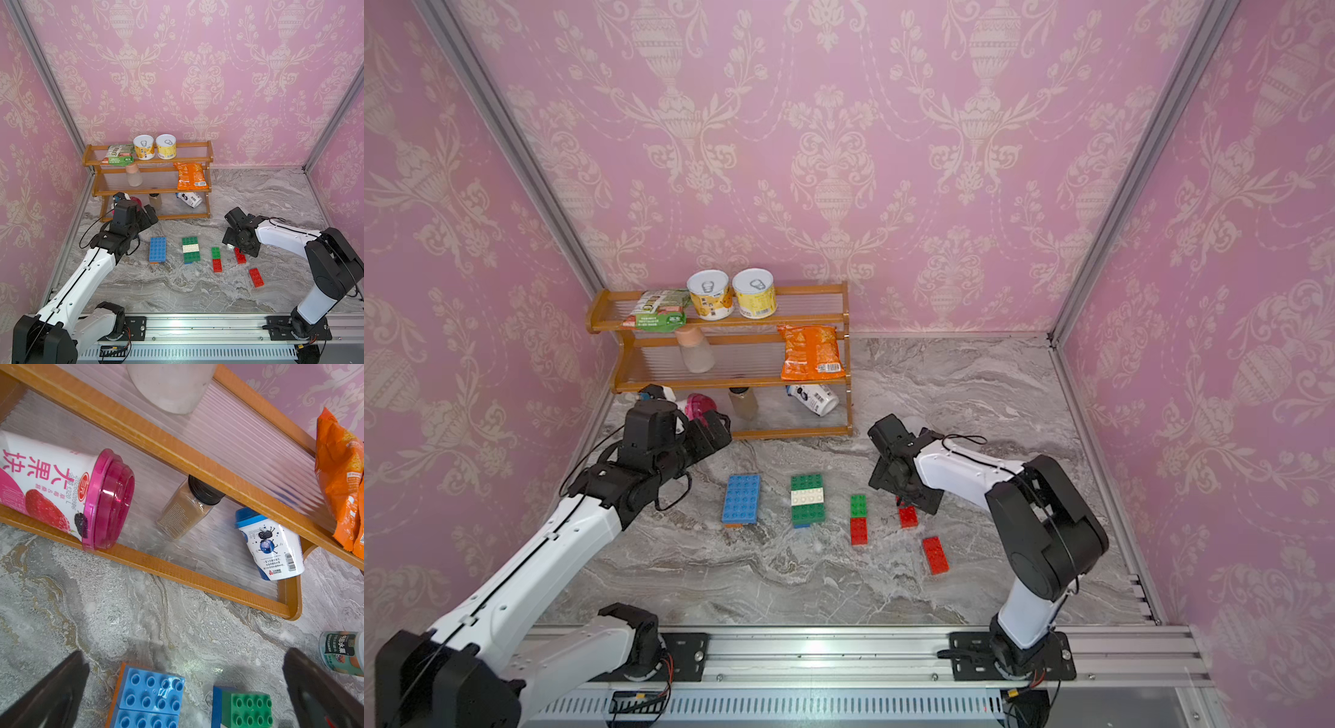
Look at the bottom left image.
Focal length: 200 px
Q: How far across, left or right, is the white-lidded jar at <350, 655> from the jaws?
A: 274 millimetres to the right
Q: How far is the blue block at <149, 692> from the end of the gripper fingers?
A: 145 millimetres
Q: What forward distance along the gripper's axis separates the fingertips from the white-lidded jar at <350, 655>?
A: 162 millimetres
